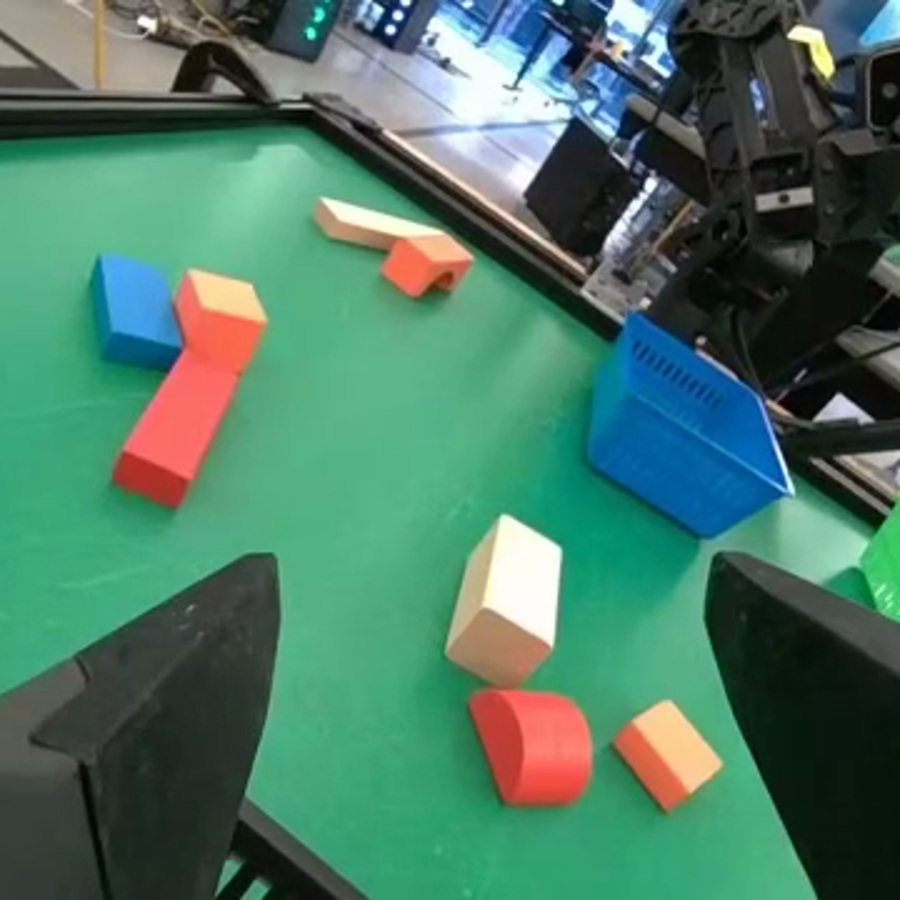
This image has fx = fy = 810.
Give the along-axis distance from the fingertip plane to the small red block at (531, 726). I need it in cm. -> Roughly 12.0 cm
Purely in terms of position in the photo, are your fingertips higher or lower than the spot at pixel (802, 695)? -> Higher
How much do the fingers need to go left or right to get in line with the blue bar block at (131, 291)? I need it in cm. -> Left: 13.5 cm
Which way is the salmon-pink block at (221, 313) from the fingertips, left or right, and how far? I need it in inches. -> Left: 3.7 in
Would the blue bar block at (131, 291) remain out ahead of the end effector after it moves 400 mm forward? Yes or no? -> No
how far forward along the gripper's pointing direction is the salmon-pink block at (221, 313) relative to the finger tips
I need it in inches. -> Roughly 9.5 in
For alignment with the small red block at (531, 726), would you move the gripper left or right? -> Right
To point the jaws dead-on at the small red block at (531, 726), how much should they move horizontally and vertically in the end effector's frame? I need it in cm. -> Right: 2.6 cm and down: 11.6 cm
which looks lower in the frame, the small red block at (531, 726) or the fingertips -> The small red block at (531, 726)
